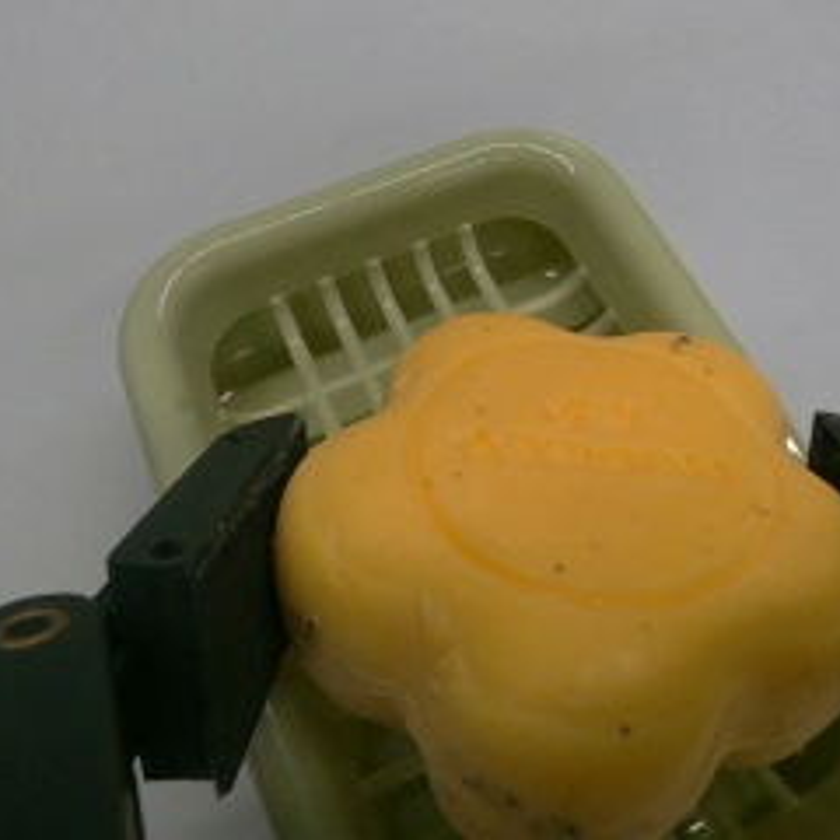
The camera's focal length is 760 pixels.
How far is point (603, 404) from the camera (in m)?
0.077
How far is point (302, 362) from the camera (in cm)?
12.9
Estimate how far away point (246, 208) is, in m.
0.161
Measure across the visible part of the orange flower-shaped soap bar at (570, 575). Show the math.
Real size: about 5.1 cm
Opposite edges: (394, 723), (776, 405)
Apparent size = sqrt((776 - 394)^2 + (723 - 405)^2) = 497 px
